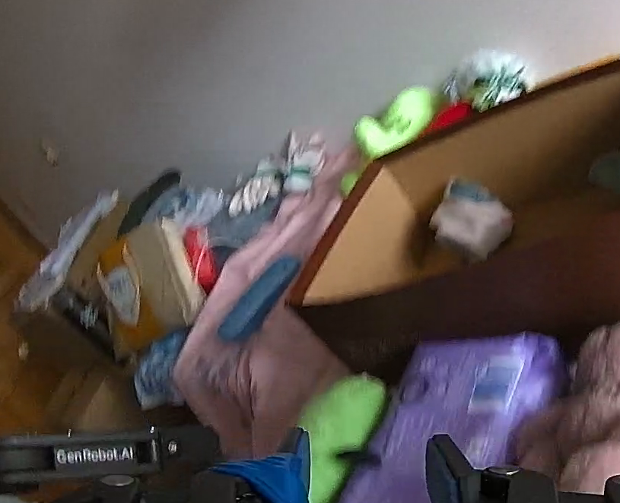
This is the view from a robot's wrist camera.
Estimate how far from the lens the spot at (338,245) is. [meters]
0.481 meters.
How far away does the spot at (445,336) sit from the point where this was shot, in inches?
13.7 inches.
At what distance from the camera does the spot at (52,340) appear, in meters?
1.299 meters.
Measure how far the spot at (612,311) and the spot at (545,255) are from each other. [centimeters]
5.5 centimeters.
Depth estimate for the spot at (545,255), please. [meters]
0.278 meters.
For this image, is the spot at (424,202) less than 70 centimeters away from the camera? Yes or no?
Yes.
